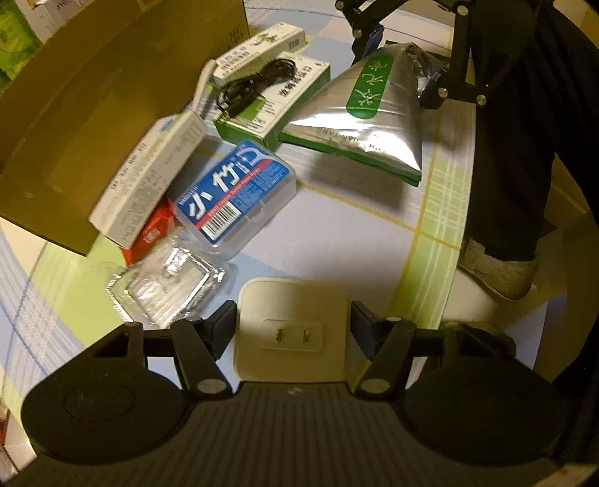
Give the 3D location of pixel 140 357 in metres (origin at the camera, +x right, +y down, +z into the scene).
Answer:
(-0.045, 0.035, 0.068)

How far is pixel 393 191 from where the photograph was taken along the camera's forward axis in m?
0.22

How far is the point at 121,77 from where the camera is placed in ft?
0.54

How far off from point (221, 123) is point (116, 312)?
188mm

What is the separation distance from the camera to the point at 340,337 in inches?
4.79

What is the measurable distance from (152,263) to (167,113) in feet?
0.50

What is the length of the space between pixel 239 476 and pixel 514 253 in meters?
0.46

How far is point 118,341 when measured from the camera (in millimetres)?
77

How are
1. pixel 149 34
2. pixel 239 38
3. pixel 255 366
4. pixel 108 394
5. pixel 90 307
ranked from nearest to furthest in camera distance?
pixel 108 394 < pixel 255 366 < pixel 149 34 < pixel 90 307 < pixel 239 38

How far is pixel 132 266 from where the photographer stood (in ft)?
0.63

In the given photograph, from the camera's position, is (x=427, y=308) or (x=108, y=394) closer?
(x=108, y=394)

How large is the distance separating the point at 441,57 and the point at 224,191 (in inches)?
13.27

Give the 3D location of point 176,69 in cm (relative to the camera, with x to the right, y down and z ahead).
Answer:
(-11.3, -16.2, 21.3)

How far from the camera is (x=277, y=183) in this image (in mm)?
195

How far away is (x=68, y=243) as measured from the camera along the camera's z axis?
19.2 centimetres

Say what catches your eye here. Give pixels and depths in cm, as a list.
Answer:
- counter [355, 239]: 20.7 cm
- cream square plug adapter [291, 329]: 12.2 cm

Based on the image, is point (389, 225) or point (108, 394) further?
point (389, 225)

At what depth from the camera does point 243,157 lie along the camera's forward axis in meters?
0.20
